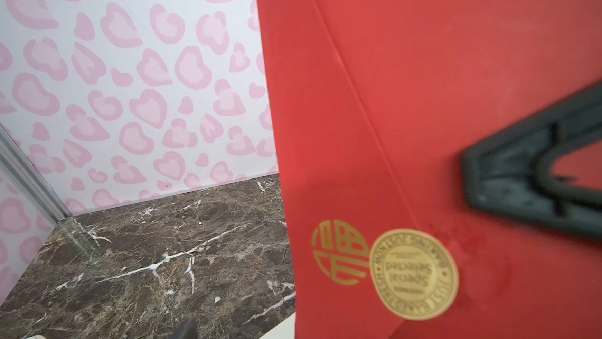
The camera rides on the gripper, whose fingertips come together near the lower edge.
Operator: Side offset from my fingertips to the red envelope? Tell me briefly.
Robot: That's 3.4 cm right.
Operator: How far should the fingers shift up or down, in the wrist frame, to be in line with the red envelope? Tell me briefly.
Robot: Shift 8.7 cm up to line up.
